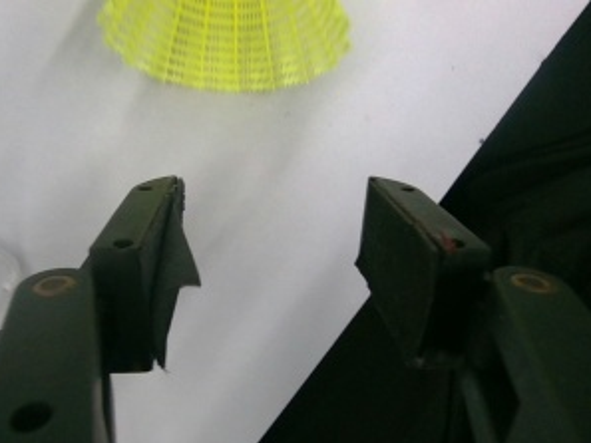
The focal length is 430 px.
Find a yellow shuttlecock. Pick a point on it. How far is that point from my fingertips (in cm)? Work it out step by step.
Where the fingertips would meet: pixel (272, 220), depth ~ 10.8 cm
Yellow shuttlecock: pixel (221, 44), depth ~ 14.1 cm
Ahead = object depth - fingertip depth = 14.1 - 10.8 = 3.3 cm
Right of the fingertips ~ -1.5 cm
Down from the fingertips ~ -5.9 cm
Straight-line distance = sqrt(ahead**2 + right**2 + down**2) = sqrt(3.3**2 + (-1.5)**2 + (-5.9)**2) = 6.9 cm
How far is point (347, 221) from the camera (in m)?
0.168
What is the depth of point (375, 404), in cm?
24.8
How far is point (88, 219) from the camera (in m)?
0.150
